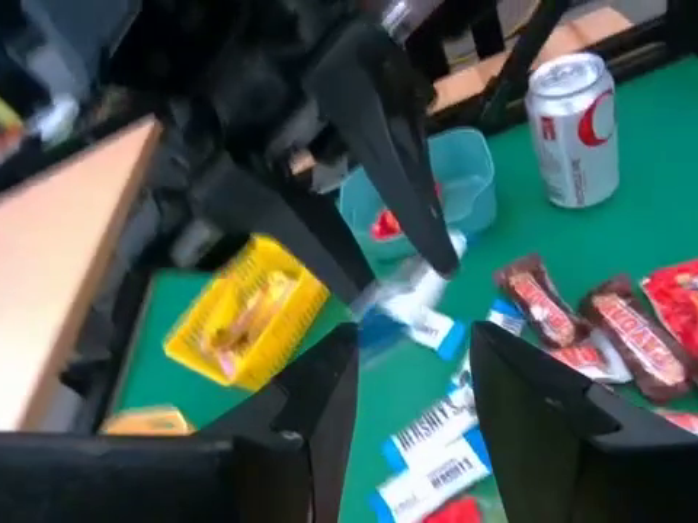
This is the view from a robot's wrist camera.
distance camera the surface at column 322, row 429
Options: 0.034 m | 0.066 m | 0.018 m
0.066 m
Estimate the distance between the camera and the surface at column 182, row 134.
Options: 0.179 m | 0.086 m
0.179 m
Determine whether the surface at column 592, row 108 or the surface at column 679, row 379 is closer to the camera.
Options: the surface at column 679, row 379 | the surface at column 592, row 108
the surface at column 679, row 379
what's the real distance the surface at column 608, row 321 to the surface at column 592, row 108
Options: 0.159 m | 0.085 m | 0.046 m
0.159 m
Can you tell me which is farther away, the surface at column 608, row 321 or the surface at column 390, row 125?
Options: the surface at column 608, row 321 | the surface at column 390, row 125
the surface at column 608, row 321
